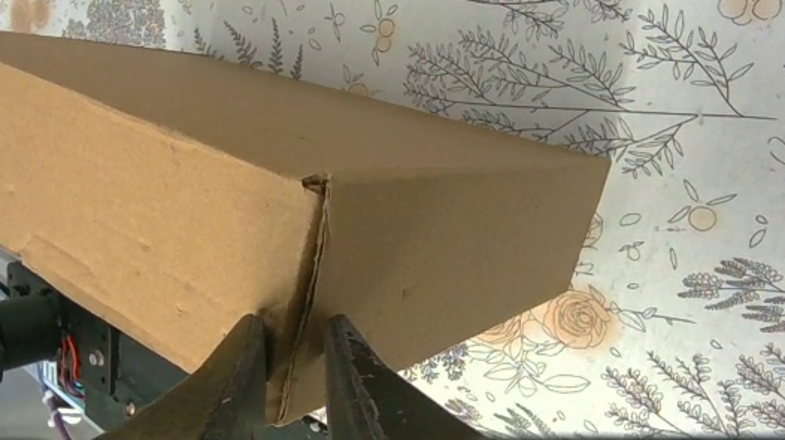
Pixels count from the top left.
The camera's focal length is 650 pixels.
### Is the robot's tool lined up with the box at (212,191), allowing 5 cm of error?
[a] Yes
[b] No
a

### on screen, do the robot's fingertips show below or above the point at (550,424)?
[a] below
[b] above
b

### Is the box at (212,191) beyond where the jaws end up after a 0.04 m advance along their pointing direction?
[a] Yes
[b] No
b

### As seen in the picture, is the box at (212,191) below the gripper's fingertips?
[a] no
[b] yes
a

